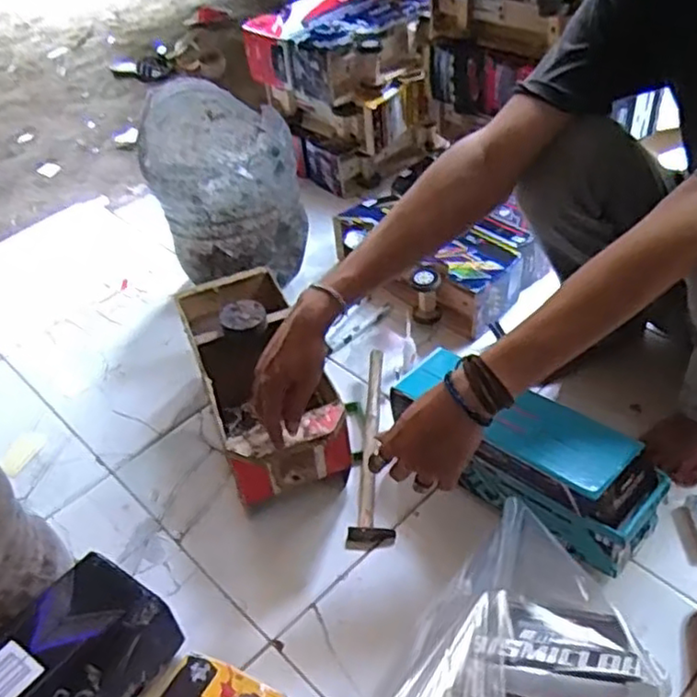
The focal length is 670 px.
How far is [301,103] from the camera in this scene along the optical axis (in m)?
1.501

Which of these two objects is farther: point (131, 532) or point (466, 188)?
point (131, 532)

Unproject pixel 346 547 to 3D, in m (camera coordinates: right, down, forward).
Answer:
(-0.003, 0.274, 0.898)

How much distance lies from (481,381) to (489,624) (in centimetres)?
23.2

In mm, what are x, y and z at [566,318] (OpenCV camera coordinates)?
(192, -25, 586)

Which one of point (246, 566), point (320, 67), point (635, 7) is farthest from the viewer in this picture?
point (320, 67)

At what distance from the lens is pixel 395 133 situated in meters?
1.475

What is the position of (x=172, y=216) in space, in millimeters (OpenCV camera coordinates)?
(-299, -221, 1183)

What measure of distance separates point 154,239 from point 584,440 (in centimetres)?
98.8

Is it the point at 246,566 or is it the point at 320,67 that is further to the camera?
the point at 320,67

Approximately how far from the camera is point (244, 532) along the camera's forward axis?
3.055ft

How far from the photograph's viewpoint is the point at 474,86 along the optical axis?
1322 millimetres

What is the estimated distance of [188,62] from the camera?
218.2 cm

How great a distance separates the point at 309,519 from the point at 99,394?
463mm

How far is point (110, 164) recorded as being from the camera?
6.121 ft

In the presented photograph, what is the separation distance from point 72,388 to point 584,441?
2.781 ft

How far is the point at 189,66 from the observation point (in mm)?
2164

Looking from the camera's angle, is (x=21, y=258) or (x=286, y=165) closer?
(x=286, y=165)

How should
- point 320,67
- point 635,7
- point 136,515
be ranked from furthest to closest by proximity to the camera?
1. point 320,67
2. point 136,515
3. point 635,7

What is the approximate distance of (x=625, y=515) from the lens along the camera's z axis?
753 mm

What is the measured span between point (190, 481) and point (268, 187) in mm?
505

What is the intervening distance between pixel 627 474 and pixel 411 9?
1.111 meters

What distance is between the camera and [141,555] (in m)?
0.910
